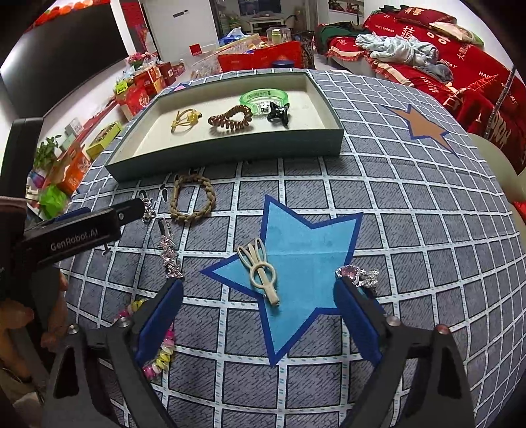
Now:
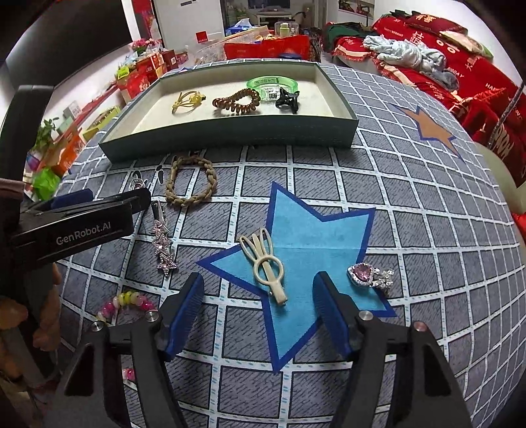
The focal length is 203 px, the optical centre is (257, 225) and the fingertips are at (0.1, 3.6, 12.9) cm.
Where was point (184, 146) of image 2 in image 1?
[185, 164]
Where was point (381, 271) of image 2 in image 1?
[367, 271]
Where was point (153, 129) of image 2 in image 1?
[155, 151]
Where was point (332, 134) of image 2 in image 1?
[320, 145]
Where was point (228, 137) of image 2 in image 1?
[224, 155]
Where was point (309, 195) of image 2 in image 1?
[299, 205]
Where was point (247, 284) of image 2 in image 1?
[244, 289]
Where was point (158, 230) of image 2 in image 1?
[165, 244]
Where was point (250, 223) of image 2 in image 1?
[246, 234]
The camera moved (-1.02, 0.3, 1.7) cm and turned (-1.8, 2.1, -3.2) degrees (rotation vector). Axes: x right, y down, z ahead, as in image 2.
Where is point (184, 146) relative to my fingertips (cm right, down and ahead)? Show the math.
Same point in image 1: (185, 164)
Lens distortion: too large to triangulate
Estimated depth ≈ 18.7 cm
Right of the camera ≈ -7.4 cm
Down from the camera ≈ -8.1 cm
From the fingertips = (right, down, depth) - fingertips = (-7.4, -8.1, 18.7) - (0.1, 3.6, 12.9) = (-7.5, -11.7, 5.8) cm
Would closing now pinch that exact spot? no
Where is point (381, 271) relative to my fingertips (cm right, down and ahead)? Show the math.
Same point in image 1: (367, 271)
Lens distortion: too large to triangulate
Estimated depth ≈ 11.4 cm
Right of the camera ≈ 8.3 cm
Down from the camera ≈ 3.1 cm
From the fingertips = (right, down, depth) - fingertips = (8.3, 3.1, 11.4) - (0.1, 3.6, 12.9) = (8.2, -0.5, -1.5) cm
Would closing now pinch that exact spot? no
